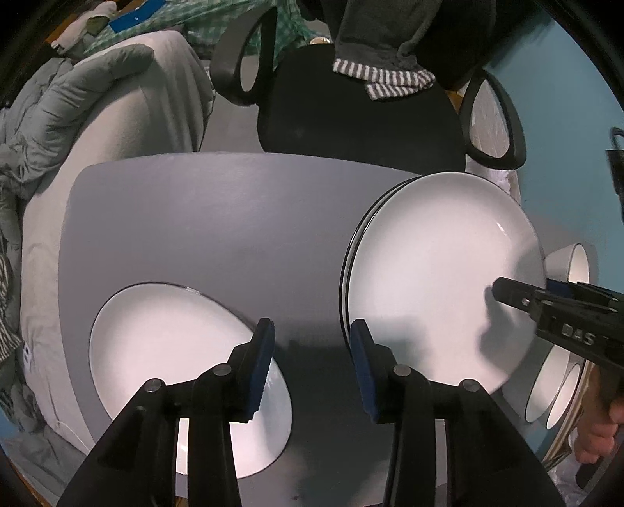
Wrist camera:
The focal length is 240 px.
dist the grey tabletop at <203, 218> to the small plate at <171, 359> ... 11 centimetres
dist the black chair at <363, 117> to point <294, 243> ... 40 centimetres
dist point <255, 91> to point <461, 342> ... 52 centimetres
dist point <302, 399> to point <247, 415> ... 12 centimetres
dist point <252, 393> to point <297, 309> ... 10 centimetres
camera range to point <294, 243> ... 17 centimetres
